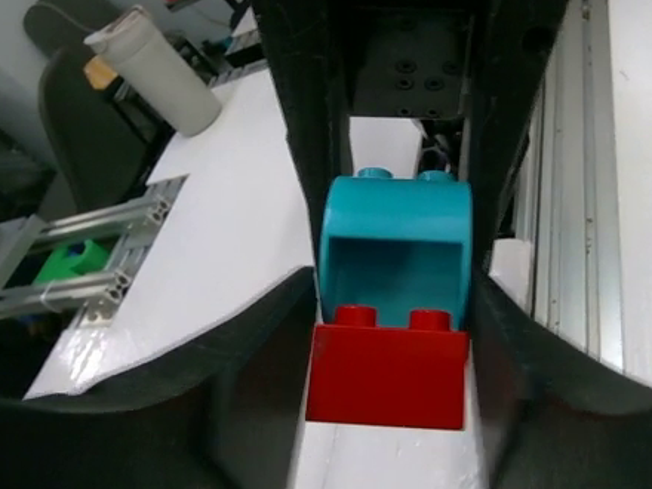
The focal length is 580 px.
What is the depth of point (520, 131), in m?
0.149
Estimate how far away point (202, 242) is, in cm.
70.0
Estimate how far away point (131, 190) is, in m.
1.916
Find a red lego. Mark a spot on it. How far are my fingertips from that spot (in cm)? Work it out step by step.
Where the fingertips would meet: at (390, 279), depth ≈ 14.9 cm
Red lego: at (375, 375), depth ≈ 12.8 cm
Ahead = object depth - fingertip depth = 12.8 - 14.9 = -2.1 cm
Right of the fingertips ≈ -0.2 cm
Down from the fingertips ≈ 1.8 cm
Total distance = sqrt(ahead^2 + right^2 + down^2) = sqrt((-2.1)^2 + (-0.2)^2 + 1.8^2) = 2.8 cm
